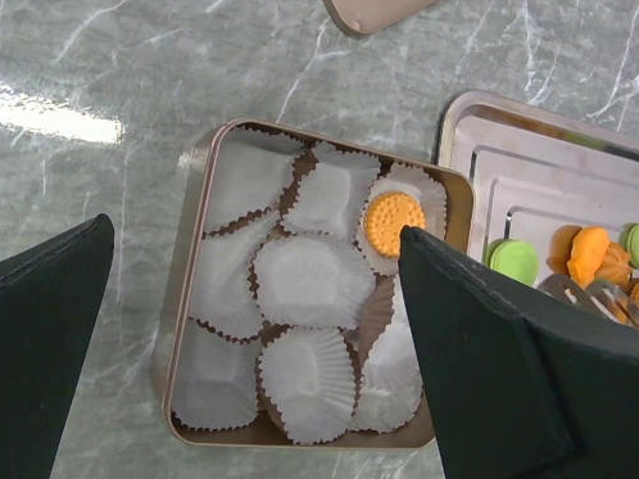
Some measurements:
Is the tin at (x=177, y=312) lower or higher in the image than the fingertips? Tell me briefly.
The tin at (x=177, y=312) is lower in the image.
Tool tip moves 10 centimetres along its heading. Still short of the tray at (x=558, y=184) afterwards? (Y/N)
Y
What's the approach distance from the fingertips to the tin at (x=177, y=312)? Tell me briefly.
3.4 centimetres.
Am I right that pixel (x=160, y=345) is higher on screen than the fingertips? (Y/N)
N.
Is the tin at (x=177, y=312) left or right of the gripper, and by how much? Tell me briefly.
Roughly 4.7 centimetres to the left for the tin at (x=177, y=312).
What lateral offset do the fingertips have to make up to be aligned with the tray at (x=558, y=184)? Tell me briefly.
About 25.6 centimetres to the right.
